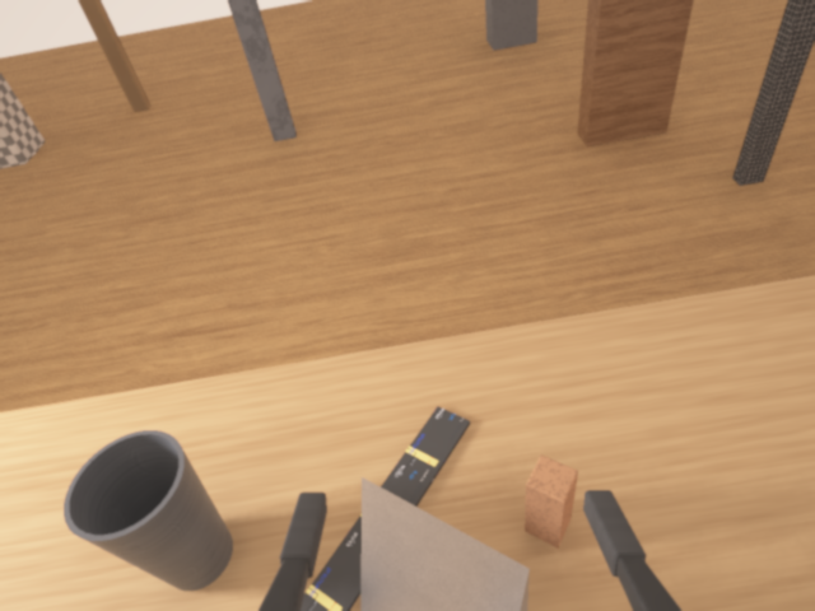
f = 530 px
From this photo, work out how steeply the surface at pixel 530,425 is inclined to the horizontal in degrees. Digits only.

0

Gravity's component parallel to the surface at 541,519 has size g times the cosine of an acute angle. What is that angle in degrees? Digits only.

0

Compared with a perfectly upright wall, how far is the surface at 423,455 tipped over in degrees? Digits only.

90

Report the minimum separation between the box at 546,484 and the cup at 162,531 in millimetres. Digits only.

190

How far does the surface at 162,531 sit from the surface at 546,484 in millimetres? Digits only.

212

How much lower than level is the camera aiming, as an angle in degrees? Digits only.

43

